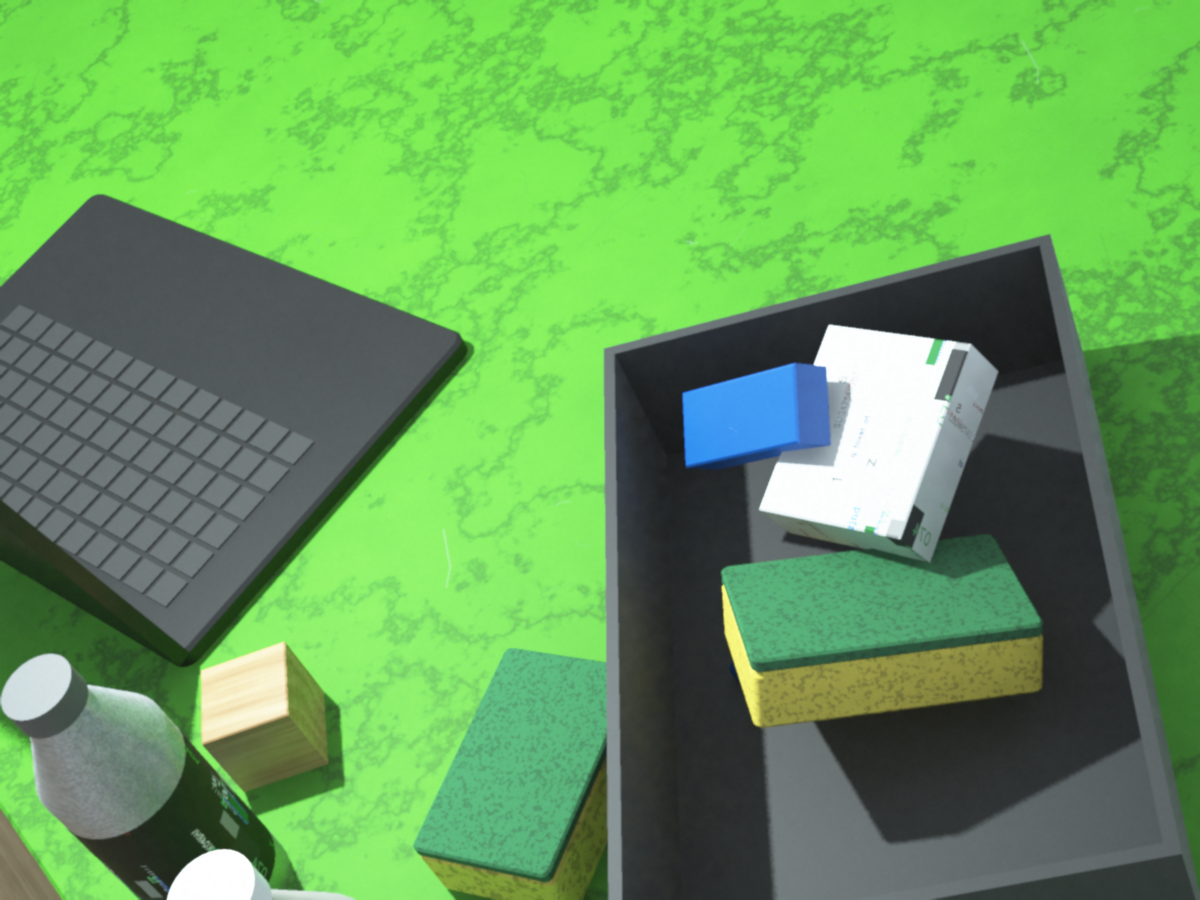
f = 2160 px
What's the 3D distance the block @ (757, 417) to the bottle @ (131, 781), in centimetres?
The estimated distance from the bottle @ (131, 781) to the block @ (757, 417) is 28.9 cm.
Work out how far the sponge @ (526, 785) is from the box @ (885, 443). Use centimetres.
The box @ (885, 443) lies at a distance from the sponge @ (526, 785) of about 19.9 cm.
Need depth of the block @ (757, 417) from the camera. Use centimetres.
In camera coordinates, the block @ (757, 417) has a depth of 88.9 cm.
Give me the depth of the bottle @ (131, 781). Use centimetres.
By my estimate, the bottle @ (131, 781) is 83.7 cm from the camera.
